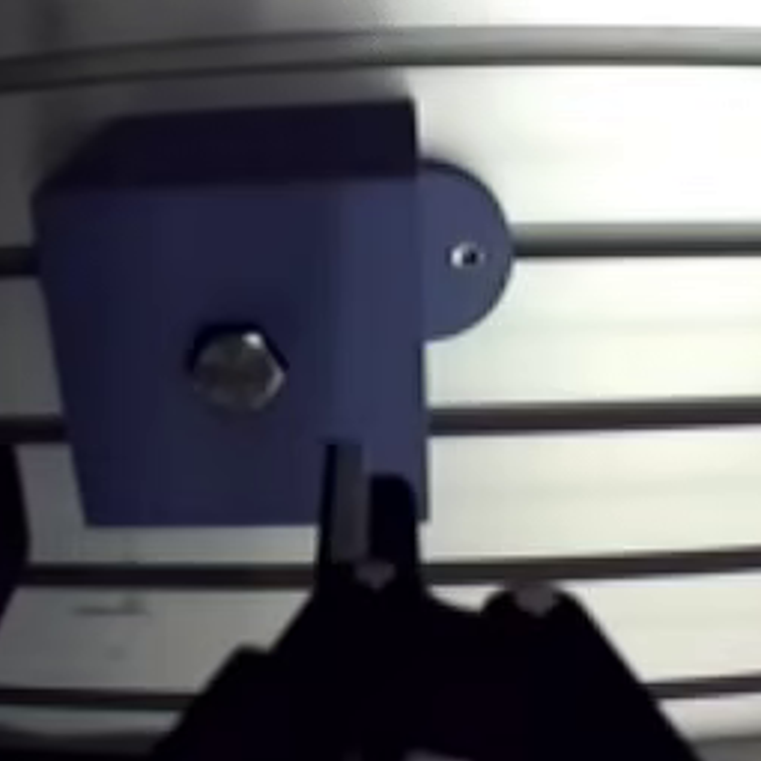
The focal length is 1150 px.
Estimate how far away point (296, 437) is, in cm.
23.1
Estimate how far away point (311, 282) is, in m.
0.217
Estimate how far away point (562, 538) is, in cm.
32.2
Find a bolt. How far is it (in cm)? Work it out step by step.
Location: (234, 359)
Edge pixels: (189, 371), (285, 371)
Apparent span = 285 − 189 = 96 px
Real span ≈ 1.9 cm
Distance = focal length × real span ÷ apparent span = 1150 × 1.9 ÷ 96 = 22.8 cm
